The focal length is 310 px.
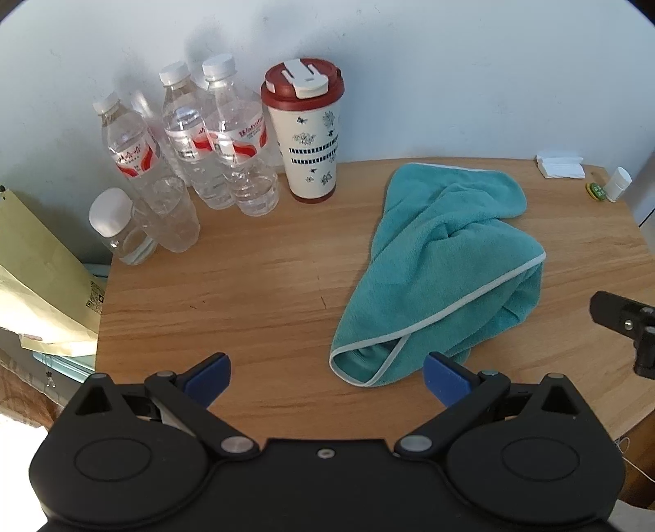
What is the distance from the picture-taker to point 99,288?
0.409 metres

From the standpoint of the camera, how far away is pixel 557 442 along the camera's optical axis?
48mm

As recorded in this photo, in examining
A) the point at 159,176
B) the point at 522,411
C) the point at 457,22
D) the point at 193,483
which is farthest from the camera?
the point at 159,176

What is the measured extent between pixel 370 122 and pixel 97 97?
1.303 ft

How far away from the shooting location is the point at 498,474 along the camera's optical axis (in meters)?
0.045

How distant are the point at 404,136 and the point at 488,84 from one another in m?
0.162

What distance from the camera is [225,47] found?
10.98 inches

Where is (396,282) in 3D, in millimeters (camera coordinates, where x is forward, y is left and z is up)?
(350, -76, -14)

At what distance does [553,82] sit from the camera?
1.069 feet

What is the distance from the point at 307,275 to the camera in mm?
399

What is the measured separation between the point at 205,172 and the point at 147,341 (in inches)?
9.59

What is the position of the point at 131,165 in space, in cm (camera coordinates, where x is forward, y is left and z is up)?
(32.7, 25.8, 13.8)

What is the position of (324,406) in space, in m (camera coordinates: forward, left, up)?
(0.328, 0.006, -0.154)

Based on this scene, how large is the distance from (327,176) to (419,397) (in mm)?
302

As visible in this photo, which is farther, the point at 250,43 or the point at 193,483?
the point at 250,43

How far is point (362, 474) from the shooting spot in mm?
51

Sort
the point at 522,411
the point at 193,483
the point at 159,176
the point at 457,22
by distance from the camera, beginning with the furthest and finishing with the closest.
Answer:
the point at 159,176
the point at 457,22
the point at 522,411
the point at 193,483

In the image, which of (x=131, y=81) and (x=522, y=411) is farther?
(x=131, y=81)

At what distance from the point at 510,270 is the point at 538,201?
0.243 meters

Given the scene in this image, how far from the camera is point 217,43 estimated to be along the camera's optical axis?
272mm

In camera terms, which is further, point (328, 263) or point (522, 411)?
point (328, 263)

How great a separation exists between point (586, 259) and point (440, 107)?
0.352 m

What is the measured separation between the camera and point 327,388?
33.7 cm
